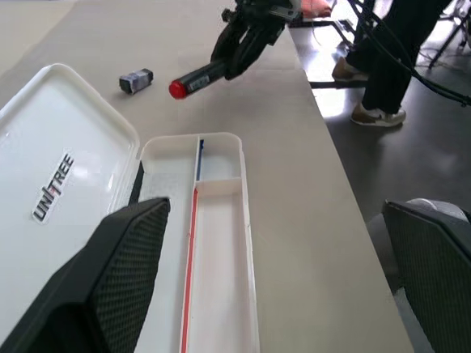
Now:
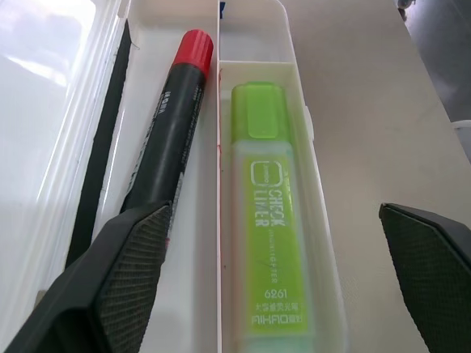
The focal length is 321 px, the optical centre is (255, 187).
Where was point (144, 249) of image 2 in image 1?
on the gripper
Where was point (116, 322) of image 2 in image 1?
on the gripper
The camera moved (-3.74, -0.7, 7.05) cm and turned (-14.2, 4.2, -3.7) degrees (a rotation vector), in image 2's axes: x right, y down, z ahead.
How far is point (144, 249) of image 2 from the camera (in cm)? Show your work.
In image 1: it moves with the camera, so can't triangulate
Depth by eye ≈ 7.7 cm
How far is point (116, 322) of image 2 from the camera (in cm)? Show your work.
In image 1: it moves with the camera, so can't triangulate
Depth by eye ≈ 6.2 cm
